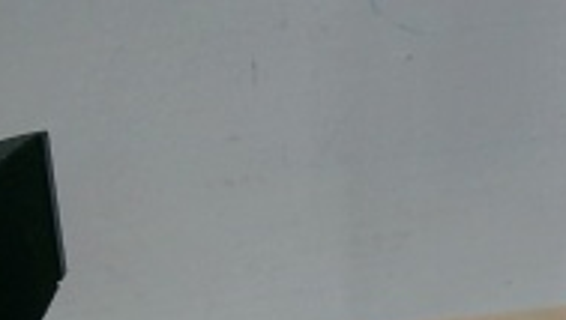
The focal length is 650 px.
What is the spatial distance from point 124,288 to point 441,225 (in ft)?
0.65

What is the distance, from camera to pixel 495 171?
38.7 cm

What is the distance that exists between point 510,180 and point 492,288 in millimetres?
77

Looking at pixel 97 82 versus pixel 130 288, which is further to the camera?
pixel 130 288

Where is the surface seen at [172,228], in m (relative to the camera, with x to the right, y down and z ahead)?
(-0.065, 0.040, 0.385)

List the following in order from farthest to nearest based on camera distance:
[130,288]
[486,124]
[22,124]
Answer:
[130,288], [486,124], [22,124]

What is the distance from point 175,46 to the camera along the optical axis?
33.8 centimetres

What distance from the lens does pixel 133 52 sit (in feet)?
1.11

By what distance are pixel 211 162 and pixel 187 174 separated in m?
0.01

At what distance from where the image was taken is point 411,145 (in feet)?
1.23

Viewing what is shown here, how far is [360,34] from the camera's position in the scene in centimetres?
34.4

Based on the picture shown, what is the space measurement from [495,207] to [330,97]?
0.13 m

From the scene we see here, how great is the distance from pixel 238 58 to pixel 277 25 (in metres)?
0.03

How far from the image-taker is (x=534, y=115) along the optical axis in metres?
0.37

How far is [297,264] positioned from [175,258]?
0.07 metres

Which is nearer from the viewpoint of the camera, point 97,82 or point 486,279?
point 97,82

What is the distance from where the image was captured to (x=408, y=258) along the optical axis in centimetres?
40.8

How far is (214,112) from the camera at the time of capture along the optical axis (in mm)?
356

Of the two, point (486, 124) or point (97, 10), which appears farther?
point (486, 124)

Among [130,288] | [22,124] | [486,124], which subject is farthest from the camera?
[130,288]

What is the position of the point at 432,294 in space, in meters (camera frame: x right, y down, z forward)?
(0.096, 0.085, 0.421)

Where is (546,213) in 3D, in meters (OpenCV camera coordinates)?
(0.162, 0.033, 0.402)

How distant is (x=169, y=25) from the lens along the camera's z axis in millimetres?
333
